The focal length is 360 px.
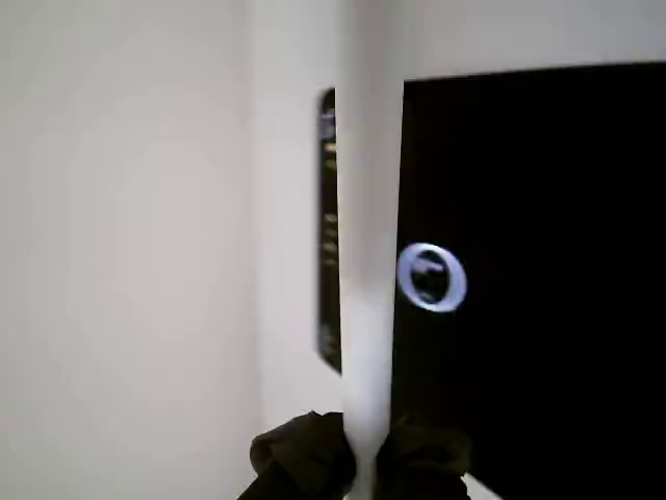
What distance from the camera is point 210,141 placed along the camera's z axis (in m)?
0.364

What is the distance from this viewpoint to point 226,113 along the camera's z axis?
35.8 centimetres

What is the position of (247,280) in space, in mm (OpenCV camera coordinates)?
(-68, 8, 429)

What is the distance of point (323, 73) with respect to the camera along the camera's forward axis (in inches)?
10.15

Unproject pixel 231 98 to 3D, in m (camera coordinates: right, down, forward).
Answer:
(-0.071, -0.171, 0.353)

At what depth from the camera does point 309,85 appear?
0.272 meters

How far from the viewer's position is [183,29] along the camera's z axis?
1.059 feet

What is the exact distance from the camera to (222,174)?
1.235 ft

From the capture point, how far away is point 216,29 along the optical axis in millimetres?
326

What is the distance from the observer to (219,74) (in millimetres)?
343

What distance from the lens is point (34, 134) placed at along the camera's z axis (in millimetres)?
303
